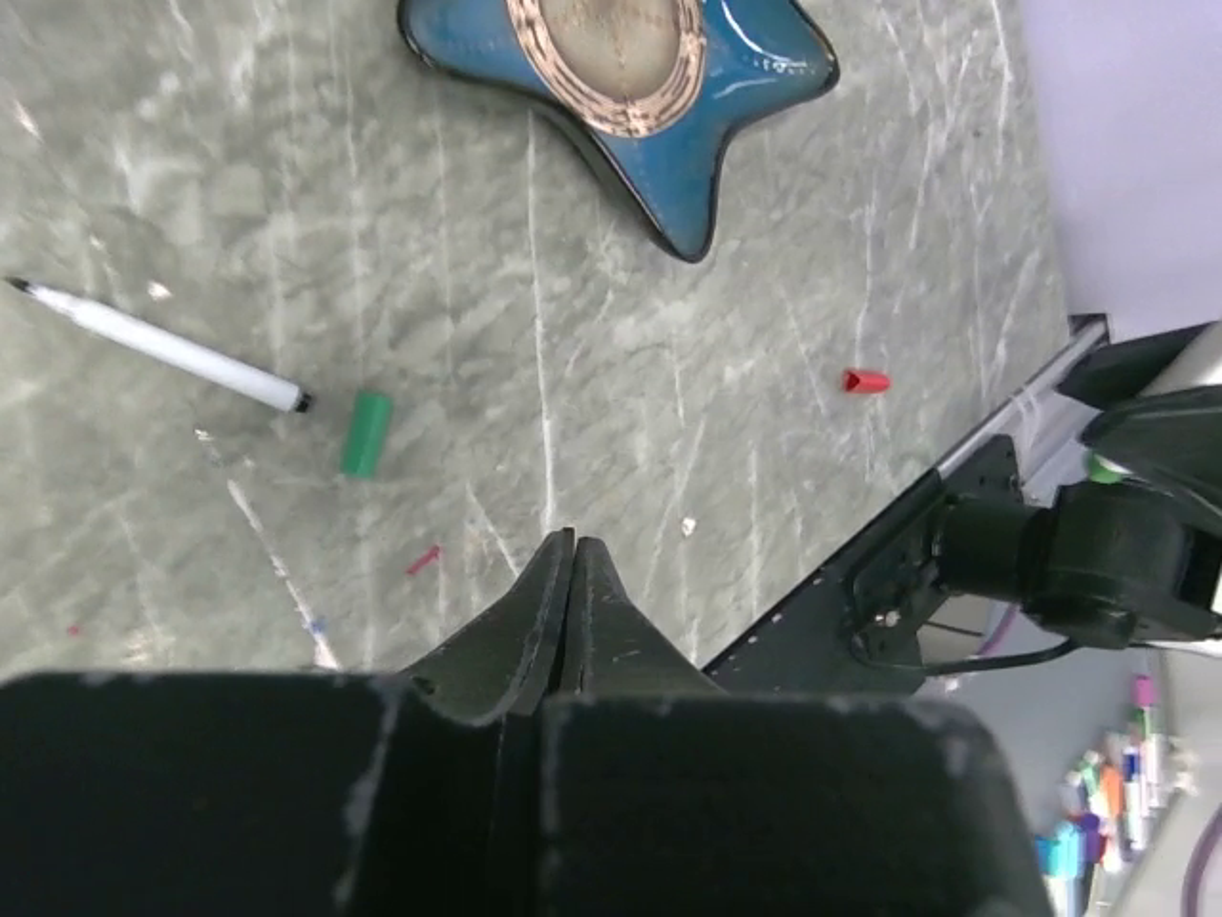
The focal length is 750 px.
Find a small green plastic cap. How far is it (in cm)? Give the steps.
Pixel: (371, 411)
Opposite edges: (357, 476), (377, 392)
Size in pixels = sqrt((377 - 357)^2 + (476 - 392)^2) = 86 px
Physical size: about 3.1 cm
Distance from the camera = focal length * physical size / size in pixels = 750 * 3.1 / 86 = 27.0 cm
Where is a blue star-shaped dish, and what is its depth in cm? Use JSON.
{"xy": [757, 58], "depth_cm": 35.0}
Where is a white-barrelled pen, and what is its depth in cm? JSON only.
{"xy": [117, 325], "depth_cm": 22.6}
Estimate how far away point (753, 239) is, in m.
0.388
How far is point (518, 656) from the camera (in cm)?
8.7
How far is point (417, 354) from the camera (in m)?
0.288
